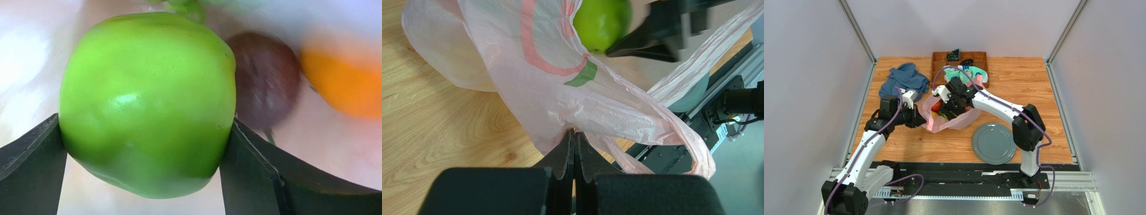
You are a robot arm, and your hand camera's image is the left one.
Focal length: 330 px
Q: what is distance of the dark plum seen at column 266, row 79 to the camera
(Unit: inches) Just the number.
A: 7.8
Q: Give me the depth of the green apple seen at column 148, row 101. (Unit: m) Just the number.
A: 0.104
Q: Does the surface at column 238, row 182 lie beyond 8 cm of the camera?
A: Yes.
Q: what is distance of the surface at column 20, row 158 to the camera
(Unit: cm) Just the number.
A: 8.8
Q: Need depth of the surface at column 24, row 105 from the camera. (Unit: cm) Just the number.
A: 23.1
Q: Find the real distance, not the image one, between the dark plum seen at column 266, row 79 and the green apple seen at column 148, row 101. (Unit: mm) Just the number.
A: 112
